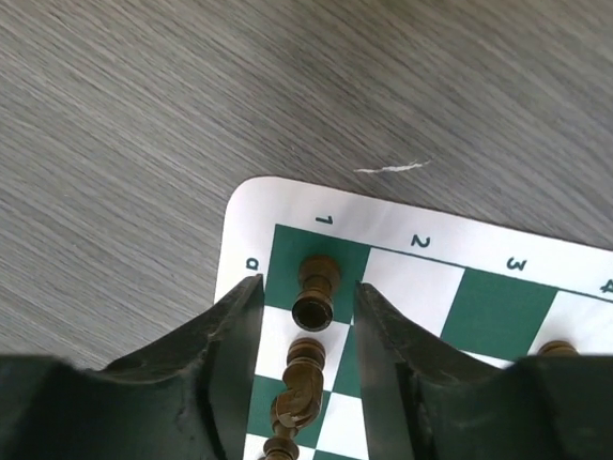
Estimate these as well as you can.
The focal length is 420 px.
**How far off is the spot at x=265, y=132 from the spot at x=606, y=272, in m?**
Approx. 0.135m

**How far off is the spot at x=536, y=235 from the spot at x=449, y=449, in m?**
Approx. 0.120m

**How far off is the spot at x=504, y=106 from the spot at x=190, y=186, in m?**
Approx. 0.114m

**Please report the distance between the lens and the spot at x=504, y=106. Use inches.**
Approx. 5.4in

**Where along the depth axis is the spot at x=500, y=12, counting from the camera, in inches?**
Approx. 5.0in

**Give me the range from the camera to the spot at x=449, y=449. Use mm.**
Approx. 54mm

